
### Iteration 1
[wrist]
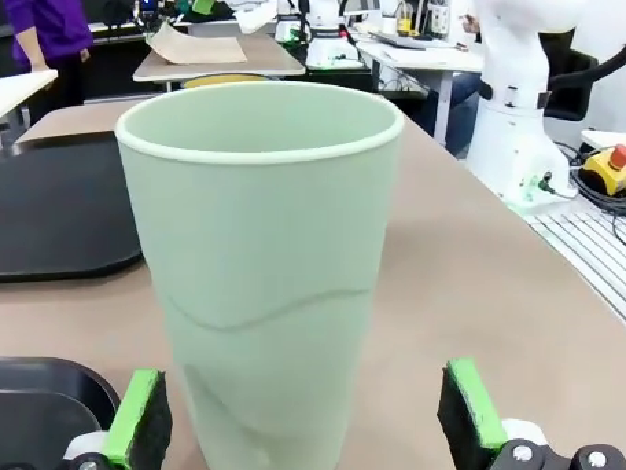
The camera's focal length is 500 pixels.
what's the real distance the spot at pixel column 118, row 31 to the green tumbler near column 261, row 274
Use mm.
4095

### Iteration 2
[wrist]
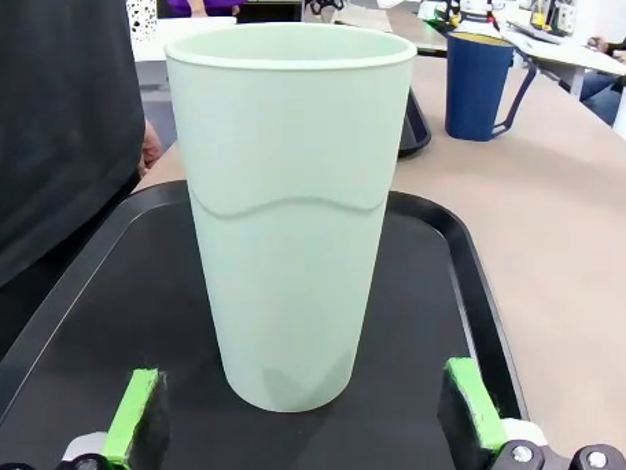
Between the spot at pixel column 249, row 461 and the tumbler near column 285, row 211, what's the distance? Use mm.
110
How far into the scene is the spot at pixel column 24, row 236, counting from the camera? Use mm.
339
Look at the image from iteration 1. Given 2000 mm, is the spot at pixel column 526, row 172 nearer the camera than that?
yes
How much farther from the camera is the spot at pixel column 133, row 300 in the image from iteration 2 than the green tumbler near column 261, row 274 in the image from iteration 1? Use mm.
150
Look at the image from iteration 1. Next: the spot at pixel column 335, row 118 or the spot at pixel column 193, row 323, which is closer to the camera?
spot at pixel column 193, row 323
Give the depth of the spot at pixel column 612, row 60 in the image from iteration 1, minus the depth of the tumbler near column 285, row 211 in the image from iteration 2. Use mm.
451
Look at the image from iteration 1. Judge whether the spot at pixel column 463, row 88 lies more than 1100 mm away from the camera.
yes
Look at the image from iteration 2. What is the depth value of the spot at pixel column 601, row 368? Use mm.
243
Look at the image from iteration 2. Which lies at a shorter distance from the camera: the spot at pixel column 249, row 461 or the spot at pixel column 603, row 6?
spot at pixel column 249, row 461
